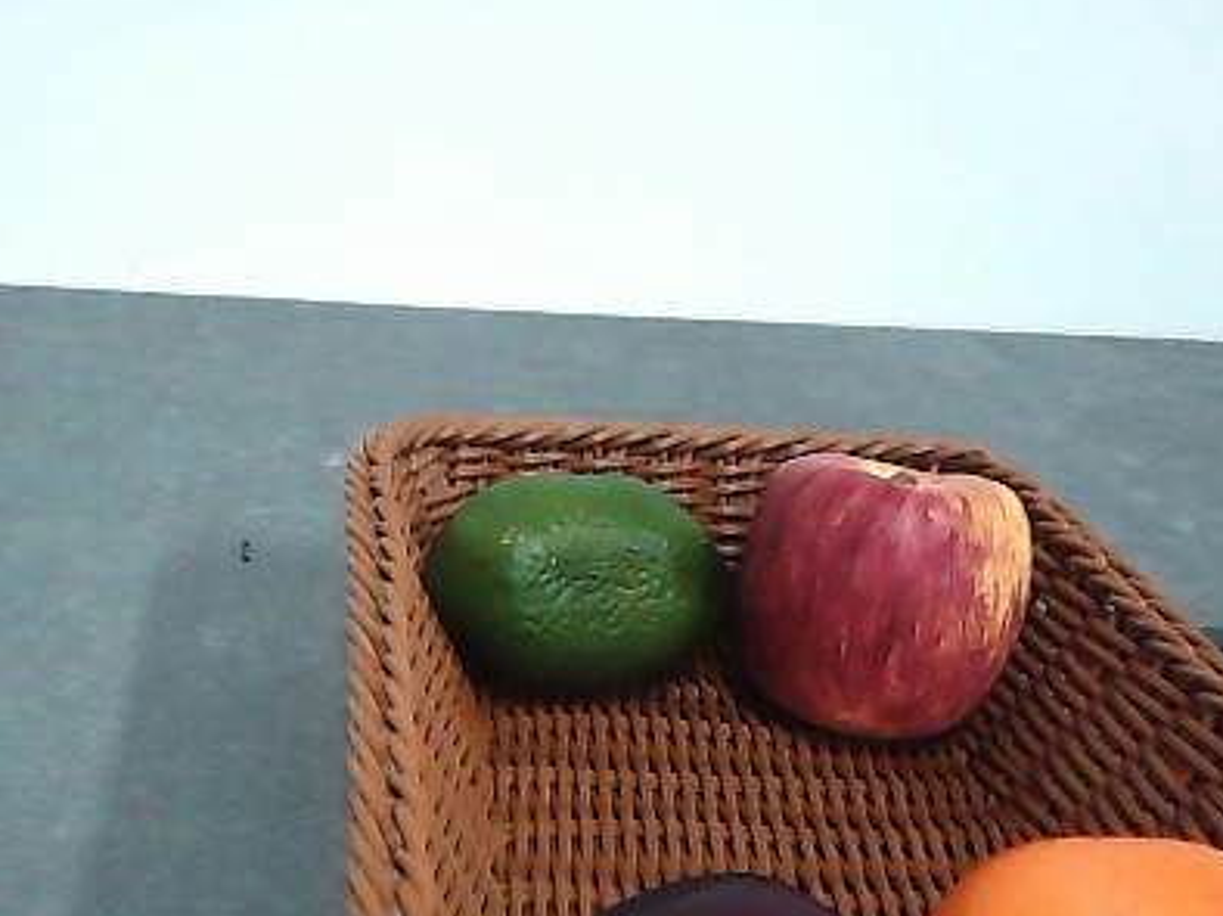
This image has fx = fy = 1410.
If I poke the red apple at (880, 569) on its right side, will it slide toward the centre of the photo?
yes
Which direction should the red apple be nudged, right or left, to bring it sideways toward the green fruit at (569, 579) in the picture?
left
